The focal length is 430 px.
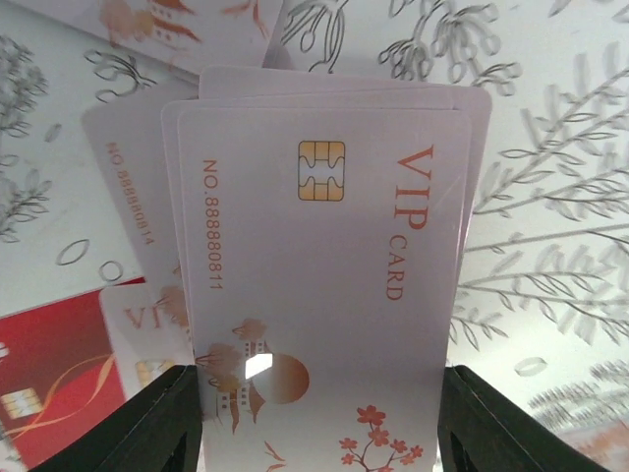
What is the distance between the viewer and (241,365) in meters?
0.093

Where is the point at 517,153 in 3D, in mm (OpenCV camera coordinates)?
(49, -20, 102)

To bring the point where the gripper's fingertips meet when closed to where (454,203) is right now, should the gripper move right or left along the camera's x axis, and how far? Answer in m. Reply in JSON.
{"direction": "right", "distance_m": 0.025}

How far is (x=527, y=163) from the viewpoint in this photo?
4.03 inches

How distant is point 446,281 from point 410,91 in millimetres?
38

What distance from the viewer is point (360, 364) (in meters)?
0.092

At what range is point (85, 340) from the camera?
4.77 inches

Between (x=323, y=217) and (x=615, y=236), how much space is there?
78 millimetres

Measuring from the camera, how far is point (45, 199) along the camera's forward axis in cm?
11.1

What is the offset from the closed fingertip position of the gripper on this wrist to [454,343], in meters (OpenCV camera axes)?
(0.037, -0.005, 0.021)

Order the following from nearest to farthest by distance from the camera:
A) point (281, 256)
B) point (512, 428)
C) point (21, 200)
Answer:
point (512, 428) < point (281, 256) < point (21, 200)

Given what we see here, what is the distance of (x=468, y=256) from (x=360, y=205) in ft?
0.139

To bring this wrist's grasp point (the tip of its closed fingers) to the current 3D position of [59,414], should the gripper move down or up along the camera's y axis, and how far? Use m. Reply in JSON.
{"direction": "down", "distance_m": 0.020}

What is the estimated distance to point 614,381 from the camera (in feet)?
0.383

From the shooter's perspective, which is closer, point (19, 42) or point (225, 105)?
point (225, 105)

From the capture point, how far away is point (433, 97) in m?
0.078

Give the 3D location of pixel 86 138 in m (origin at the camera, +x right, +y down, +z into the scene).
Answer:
(-0.057, -0.025, 0.106)

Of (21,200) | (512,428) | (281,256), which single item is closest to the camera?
(512,428)

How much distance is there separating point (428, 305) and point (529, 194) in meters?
0.042

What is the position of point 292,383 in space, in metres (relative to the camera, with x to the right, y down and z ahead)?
(-0.005, 0.033, 0.094)

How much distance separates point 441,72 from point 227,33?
50mm

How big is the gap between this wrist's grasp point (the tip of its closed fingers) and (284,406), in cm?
0.9

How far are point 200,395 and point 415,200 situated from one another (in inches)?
2.51

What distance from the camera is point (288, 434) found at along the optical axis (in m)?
0.097

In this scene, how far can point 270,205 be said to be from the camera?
0.271 ft

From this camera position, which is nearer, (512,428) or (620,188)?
(512,428)
